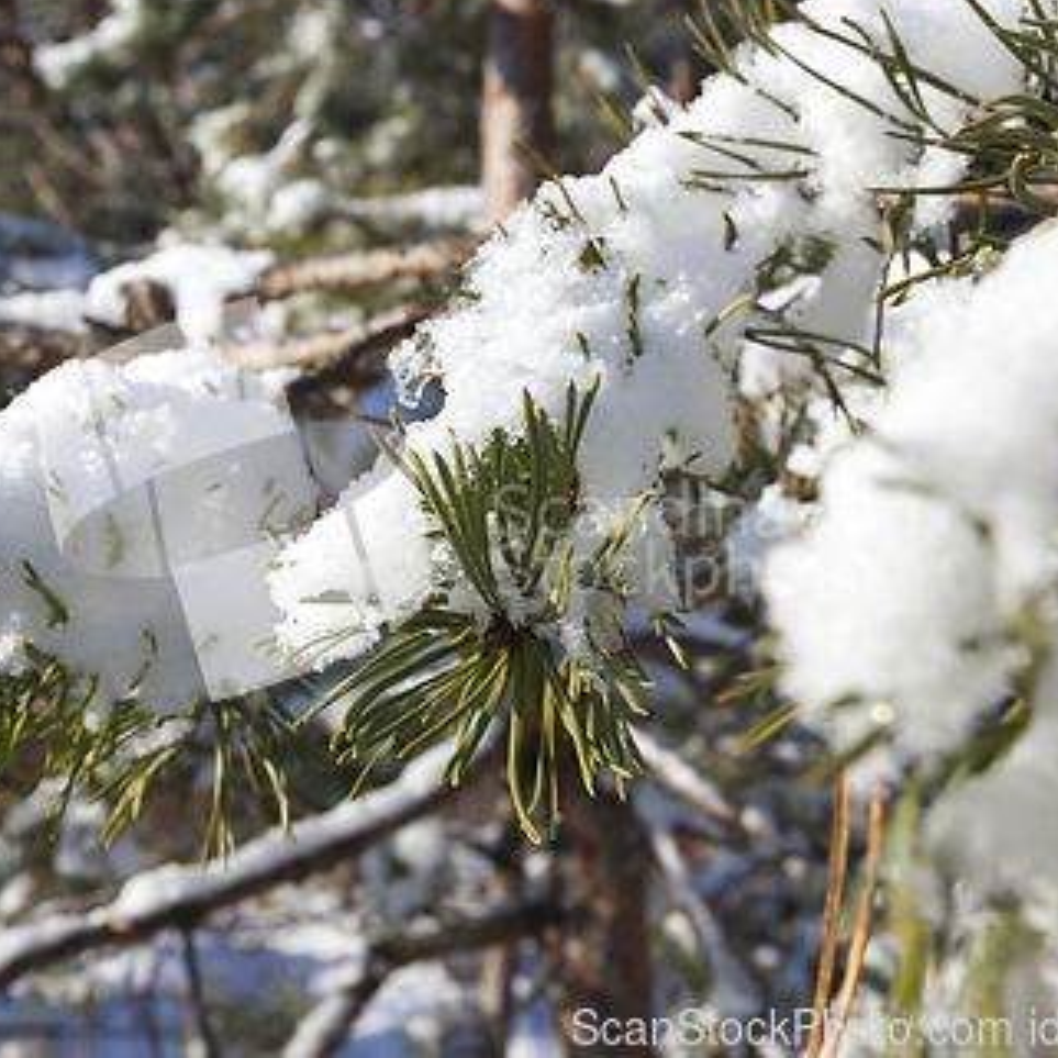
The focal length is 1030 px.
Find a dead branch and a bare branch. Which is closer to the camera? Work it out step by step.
Dead branch: at (367, 268), depth: about 56.5 cm
Bare branch: at (697, 911), depth: about 88.2 cm
Comparison: 56.5 < 88.2
Answer: dead branch
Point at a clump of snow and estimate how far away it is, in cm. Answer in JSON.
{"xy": [70, 535], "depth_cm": 35.4}
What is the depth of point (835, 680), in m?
0.229
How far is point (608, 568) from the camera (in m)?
0.303
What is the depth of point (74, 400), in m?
0.370
